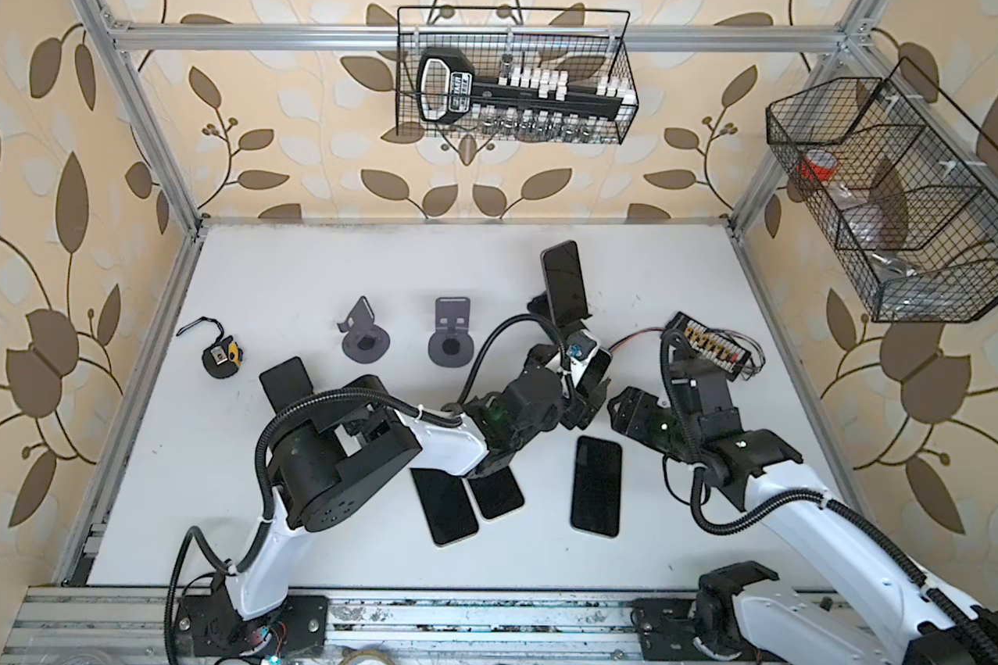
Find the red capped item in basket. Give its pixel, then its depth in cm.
(824, 166), 89.4 cm
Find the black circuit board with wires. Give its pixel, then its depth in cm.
(735, 348), 101.2 cm
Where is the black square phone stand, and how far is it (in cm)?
(287, 383), 88.1 cm
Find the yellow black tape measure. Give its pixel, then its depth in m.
(228, 355), 0.988 m
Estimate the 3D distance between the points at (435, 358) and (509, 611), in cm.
40.3
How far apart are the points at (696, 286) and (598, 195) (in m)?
0.269
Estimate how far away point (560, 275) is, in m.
0.970
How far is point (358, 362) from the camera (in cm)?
101.6
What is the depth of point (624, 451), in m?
0.903
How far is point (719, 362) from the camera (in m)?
0.996
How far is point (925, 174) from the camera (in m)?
0.761
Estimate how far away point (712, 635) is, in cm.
67.7
